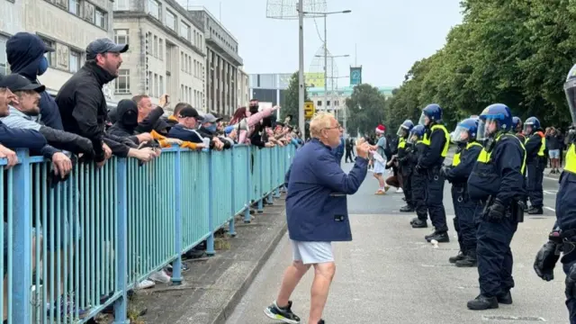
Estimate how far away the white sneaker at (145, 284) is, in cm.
705.5
